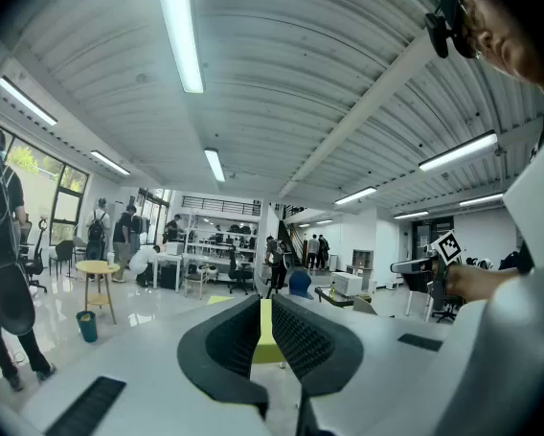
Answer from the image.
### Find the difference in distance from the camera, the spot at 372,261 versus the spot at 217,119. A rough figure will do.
3.1m.

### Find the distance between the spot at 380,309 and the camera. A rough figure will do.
3.1m.

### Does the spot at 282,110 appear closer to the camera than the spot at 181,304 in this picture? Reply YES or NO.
YES.

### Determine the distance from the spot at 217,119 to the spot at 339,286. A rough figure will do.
3.4m.

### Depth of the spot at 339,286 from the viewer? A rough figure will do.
2.2m.

